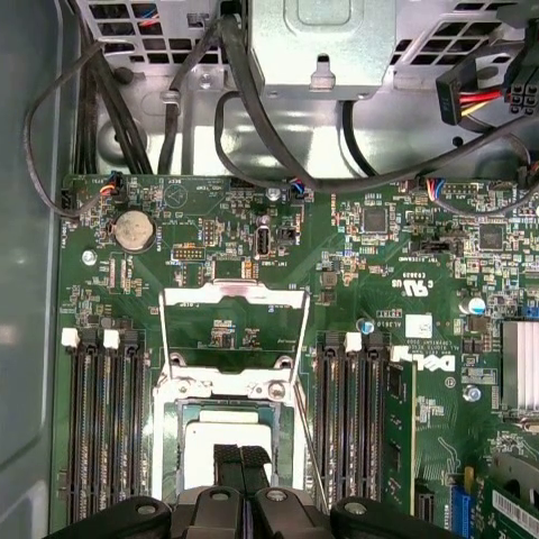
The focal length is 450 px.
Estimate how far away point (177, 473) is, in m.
0.22
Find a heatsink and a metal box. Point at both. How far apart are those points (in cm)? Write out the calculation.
Heatsink: at (533, 366), depth ~ 20.9 cm
Metal box: at (322, 45), depth ~ 14.8 cm
Difference across the image ~ 16.8 cm
Depth difference = 20.9 - 14.8 = 6.1 cm
Total distance = sqrt(difference across the image**2 + depth difference**2) = sqrt(16.8**2 + 6.1**2) = 17.9 cm
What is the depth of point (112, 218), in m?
0.23
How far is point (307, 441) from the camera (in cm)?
22.0
